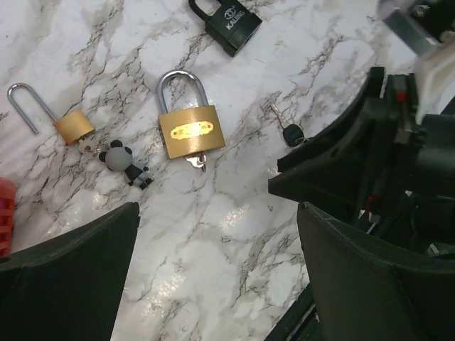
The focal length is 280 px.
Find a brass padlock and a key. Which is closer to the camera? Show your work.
Brass padlock: at (192, 131), depth ≈ 31.0 cm
Key: at (293, 134), depth ≈ 36.4 cm
Depths: 31.0 < 36.4
Closer: brass padlock
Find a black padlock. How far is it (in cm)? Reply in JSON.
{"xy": [232, 24], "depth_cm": 32.6}
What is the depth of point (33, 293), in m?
0.070
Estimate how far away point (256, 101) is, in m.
0.357
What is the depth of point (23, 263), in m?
0.070
